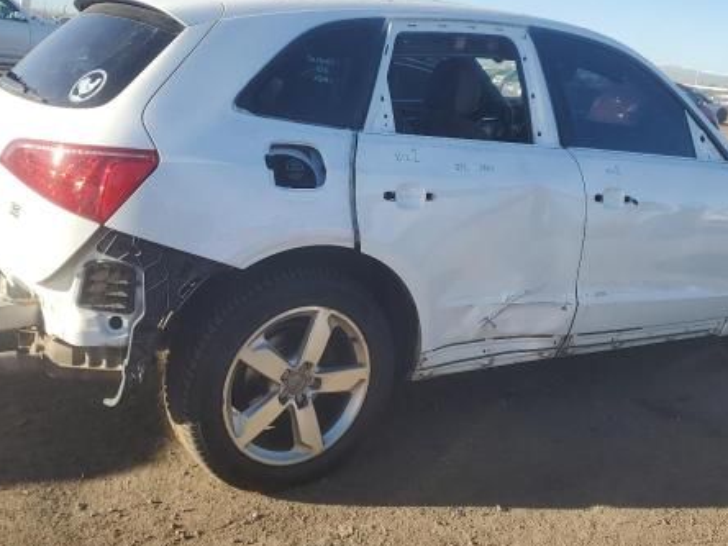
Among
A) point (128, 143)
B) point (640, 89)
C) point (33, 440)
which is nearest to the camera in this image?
point (128, 143)

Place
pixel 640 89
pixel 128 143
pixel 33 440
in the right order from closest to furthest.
pixel 128 143 → pixel 33 440 → pixel 640 89

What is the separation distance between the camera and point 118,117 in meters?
2.89

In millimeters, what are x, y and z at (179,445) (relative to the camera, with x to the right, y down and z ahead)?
(-748, 697, 3642)

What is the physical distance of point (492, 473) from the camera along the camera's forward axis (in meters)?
3.63

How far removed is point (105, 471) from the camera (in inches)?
134

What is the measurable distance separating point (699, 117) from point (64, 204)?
10.1 ft

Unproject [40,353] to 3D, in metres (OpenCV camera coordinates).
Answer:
(-1.11, 0.27, 3.07)

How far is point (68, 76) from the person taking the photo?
10.7ft

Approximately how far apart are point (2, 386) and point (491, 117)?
8.11 ft

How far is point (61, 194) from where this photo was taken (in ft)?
9.44

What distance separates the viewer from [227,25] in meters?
3.13

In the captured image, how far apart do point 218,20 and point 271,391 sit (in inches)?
53.3

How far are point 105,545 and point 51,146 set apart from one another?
1.33 metres

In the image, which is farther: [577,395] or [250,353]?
[577,395]

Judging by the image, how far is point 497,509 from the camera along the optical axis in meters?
3.37

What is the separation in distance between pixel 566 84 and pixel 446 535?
2.03 m

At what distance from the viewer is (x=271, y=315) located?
10.2 feet

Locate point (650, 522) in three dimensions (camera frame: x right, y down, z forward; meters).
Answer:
(1.09, 0.95, 3.38)

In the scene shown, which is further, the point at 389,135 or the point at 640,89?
the point at 640,89

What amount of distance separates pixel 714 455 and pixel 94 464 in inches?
105

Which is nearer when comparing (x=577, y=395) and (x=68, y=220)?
(x=68, y=220)

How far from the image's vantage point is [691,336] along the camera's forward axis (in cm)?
453
